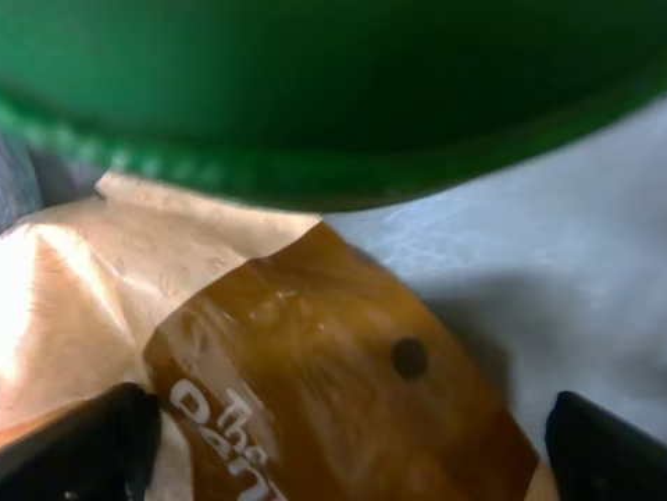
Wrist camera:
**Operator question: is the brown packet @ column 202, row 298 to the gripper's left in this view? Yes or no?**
Yes

